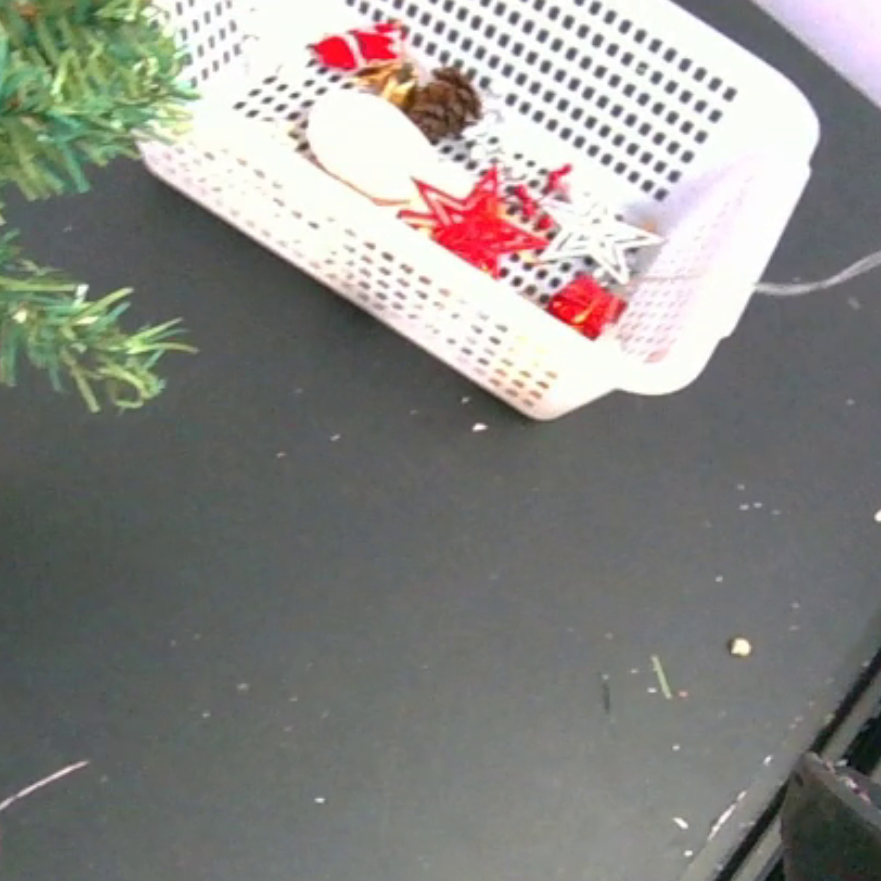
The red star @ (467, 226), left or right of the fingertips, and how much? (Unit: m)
right: 0.039 meters
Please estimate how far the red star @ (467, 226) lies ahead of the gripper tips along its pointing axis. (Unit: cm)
about 44.5 centimeters
